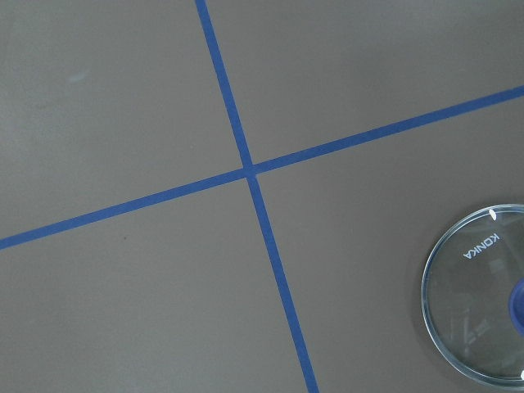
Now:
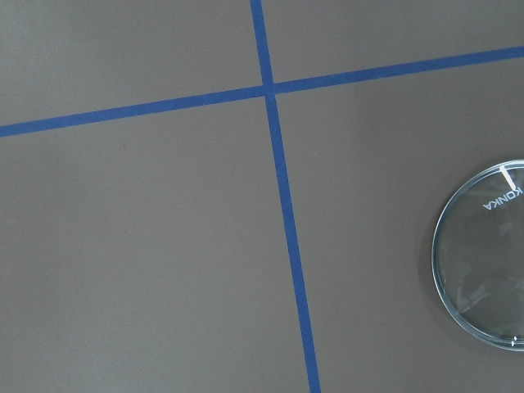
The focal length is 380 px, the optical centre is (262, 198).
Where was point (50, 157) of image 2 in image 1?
[61, 257]
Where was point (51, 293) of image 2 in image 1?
[75, 381]
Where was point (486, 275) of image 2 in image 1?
[477, 318]
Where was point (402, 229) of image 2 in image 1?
[390, 284]
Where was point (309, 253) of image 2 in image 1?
[306, 317]
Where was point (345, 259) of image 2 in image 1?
[340, 319]
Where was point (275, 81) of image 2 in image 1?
[254, 162]
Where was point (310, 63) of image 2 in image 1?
[284, 142]
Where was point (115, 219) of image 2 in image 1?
[124, 307]
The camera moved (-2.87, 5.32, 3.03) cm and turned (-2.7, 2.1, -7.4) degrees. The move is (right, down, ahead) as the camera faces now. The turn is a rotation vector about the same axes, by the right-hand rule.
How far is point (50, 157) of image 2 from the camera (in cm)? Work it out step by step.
Same point in image 1: (61, 257)
Lens distortion: small
With the camera's turn undone = (61, 257) rotated by (2.7, -2.1, 7.4) degrees = (39, 212)
Parallax in y = 212 - 157 = 55 px
Pixels from centre = 212 - 198 = 14 px
Depth = (focal length * move down - pixels from centre * move ahead) / parallax = (380 * 5.32 - 14 * 3.03) / 55 = (2021.6 - 42.42) / 55 = 1979.18 / 55 = 36.0 cm
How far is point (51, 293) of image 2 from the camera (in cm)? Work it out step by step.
Same point in image 1: (75, 381)
Lens distortion: small
With the camera's turn undone = (75, 381) rotated by (2.7, -2.1, 7.4) degrees = (40, 337)
Parallax in y = 337 - 293 = 44 px
Pixels from centre = 337 - 198 = 139 px
Depth = (focal length * move down - pixels from centre * move ahead) / parallax = (380 * 5.32 - 139 * 3.03) / 44 = (2021.6 - 421.17) / 44 = 1600.43 / 44 = 36.4 cm
